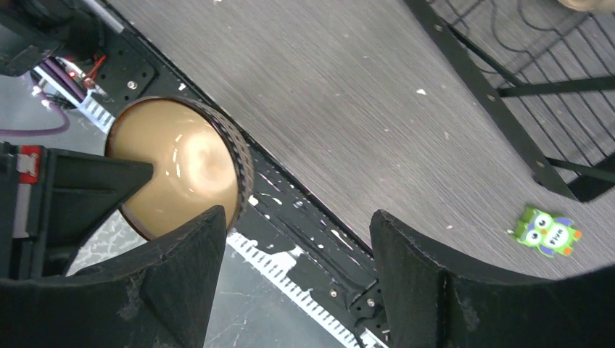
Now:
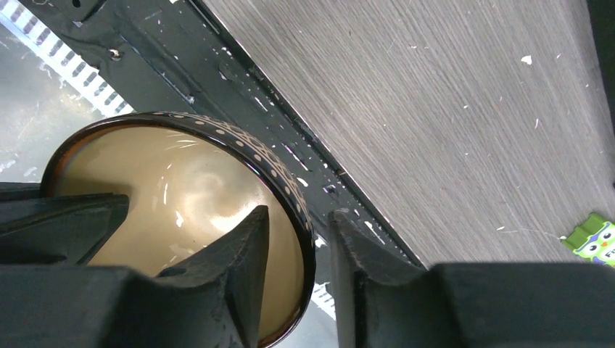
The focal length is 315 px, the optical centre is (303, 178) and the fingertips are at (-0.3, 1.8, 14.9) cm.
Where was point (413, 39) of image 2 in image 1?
[335, 90]
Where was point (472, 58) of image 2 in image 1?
[380, 96]
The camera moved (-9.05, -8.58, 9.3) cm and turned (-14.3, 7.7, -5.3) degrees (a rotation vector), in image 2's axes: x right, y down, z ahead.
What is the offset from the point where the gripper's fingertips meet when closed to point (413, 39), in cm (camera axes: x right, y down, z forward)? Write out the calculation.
In image 1: (335, 90)
Lens distortion: small
Without the rotation = (335, 90) rotated by (14.3, -7.7, 5.3) degrees = (306, 0)
Disparity in x = 306 − 413 = -107 px
Pixels from centre = 306 − 303 = 3 px
Depth = (focal length × move right − pixels from centre × move ahead) ÷ disparity = (315 × (-9.05) − 3 × 9.3) ÷ (-107) = (-2850.75 − 27.9) ÷ (-107) = -2878.65 ÷ (-107) = 26.9 cm
Right of the camera = (x − centre x) × depth ÷ focal length = (413 − 303) × 26.9 ÷ 315 = 9.4 cm
Down from the camera = (y − centre y) × depth ÷ focal length = (39 − 178) × 26.9 ÷ 315 = -11.9 cm
From the fingertips = (right, down, depth) − fingertips = (9.4, -11.9, 26.9) − (-0.3, 1.8, 14.9) = (9.7, -13.7, 12.0) cm
Would closing now pinch that exact spot? no
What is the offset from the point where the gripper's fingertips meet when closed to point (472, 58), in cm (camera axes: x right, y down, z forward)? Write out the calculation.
In image 1: (380, 96)
Lens distortion: small
Without the rotation = (380, 96) rotated by (14.3, -7.7, 5.3) degrees = (353, 14)
Disparity in x = 353 − 472 = -119 px
Pixels from centre = 353 − 303 = 50 px
Depth = (focal length × move right − pixels from centre × move ahead) ÷ disparity = (315 × (-9.05) − 50 × 9.3) ÷ (-119) = (-2850.75 − 465) ÷ (-119) = -3315.75 ÷ (-119) = 27.9 cm
Right of the camera = (x − centre x) × depth ÷ focal length = (472 − 303) × 27.9 ÷ 315 = 15.0 cm
Down from the camera = (y − centre y) × depth ÷ focal length = (58 − 178) × 27.9 ÷ 315 = -10.6 cm
From the fingertips = (right, down, depth) − fingertips = (15.0, -10.6, 27.9) − (-0.3, 1.8, 14.9) = (15.3, -12.4, 13.0) cm
Would closing now pinch that exact spot? no
